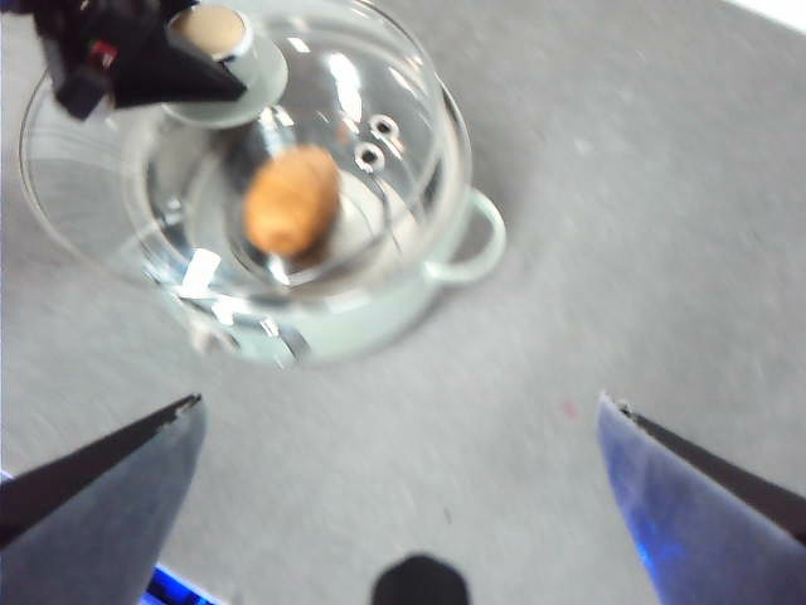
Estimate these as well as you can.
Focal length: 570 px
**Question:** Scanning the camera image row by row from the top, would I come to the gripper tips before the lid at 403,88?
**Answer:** No.

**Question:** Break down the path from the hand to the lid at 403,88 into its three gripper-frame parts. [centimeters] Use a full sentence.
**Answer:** From the current fingertip position, the lid at 403,88 is reached by moving 0.6 centimetres left, 6.6 centimetres up and 34.3 centimetres forward.

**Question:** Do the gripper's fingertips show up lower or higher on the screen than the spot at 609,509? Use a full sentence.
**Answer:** The gripper's fingertips are higher in the 2D image.

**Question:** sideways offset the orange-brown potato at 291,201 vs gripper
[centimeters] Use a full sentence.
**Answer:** With respect to the gripper tips, the lateral displacement of the orange-brown potato at 291,201 is 8.7 centimetres left.

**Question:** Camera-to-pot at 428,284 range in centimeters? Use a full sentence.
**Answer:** The camera is separated from the pot at 428,284 by 41.2 centimetres.

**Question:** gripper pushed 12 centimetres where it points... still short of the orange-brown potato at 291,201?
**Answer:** yes

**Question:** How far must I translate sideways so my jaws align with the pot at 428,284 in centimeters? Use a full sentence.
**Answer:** Measured left/right from the fingertips, the pot at 428,284 sits 1.2 centimetres right.

